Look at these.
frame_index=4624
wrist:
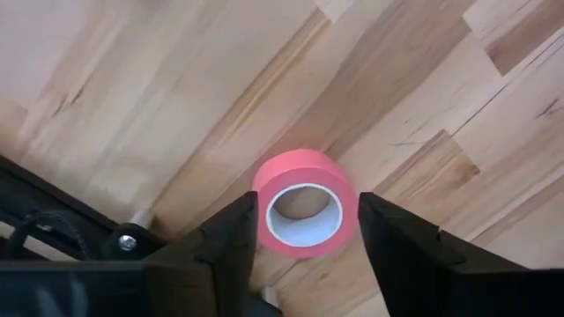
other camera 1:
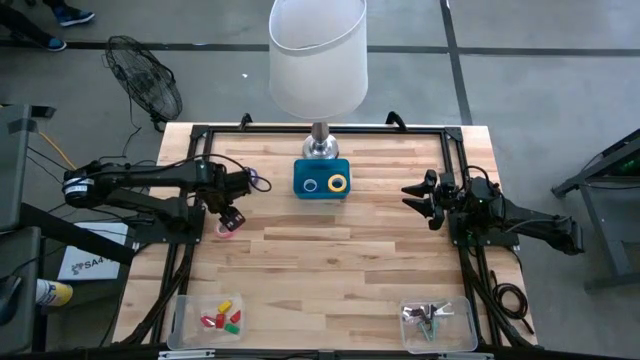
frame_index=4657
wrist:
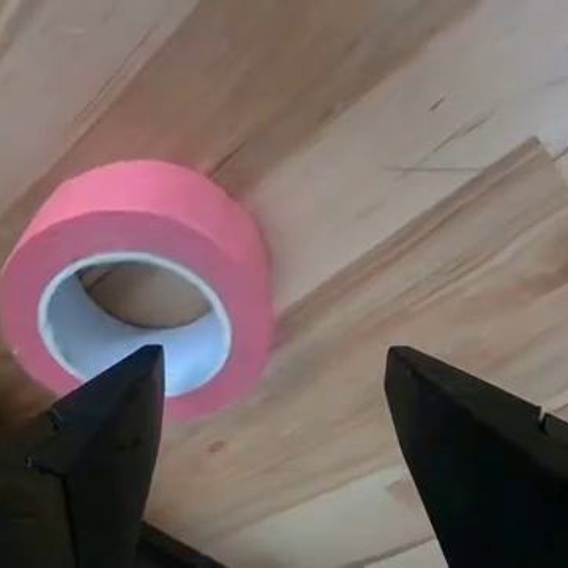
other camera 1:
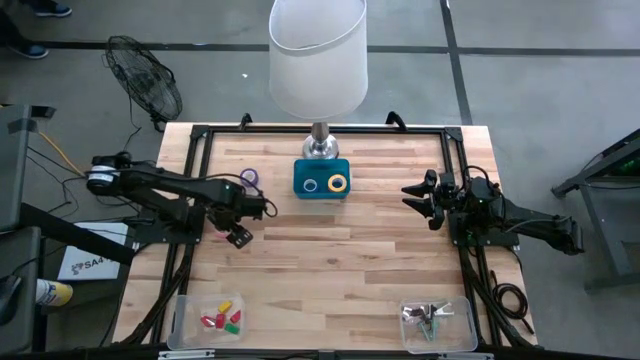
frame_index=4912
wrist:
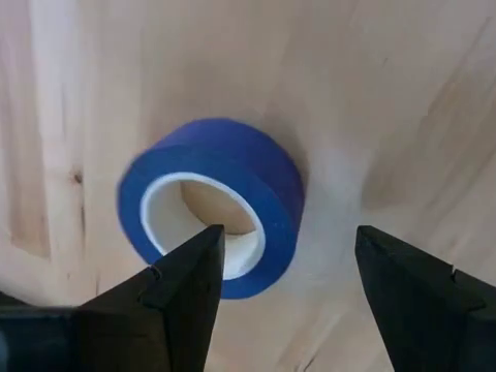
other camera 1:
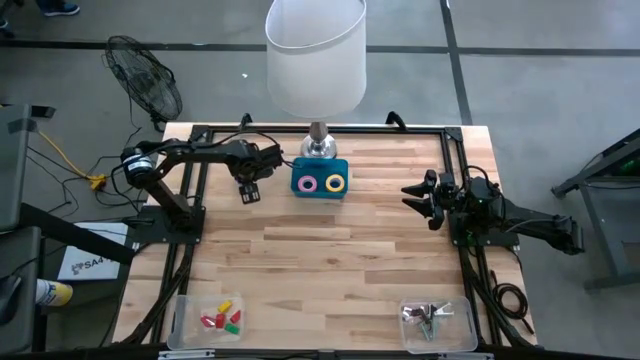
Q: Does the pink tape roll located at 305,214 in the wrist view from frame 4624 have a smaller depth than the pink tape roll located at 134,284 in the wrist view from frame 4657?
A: No
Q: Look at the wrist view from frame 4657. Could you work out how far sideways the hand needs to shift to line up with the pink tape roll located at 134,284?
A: Left 3.5 centimetres
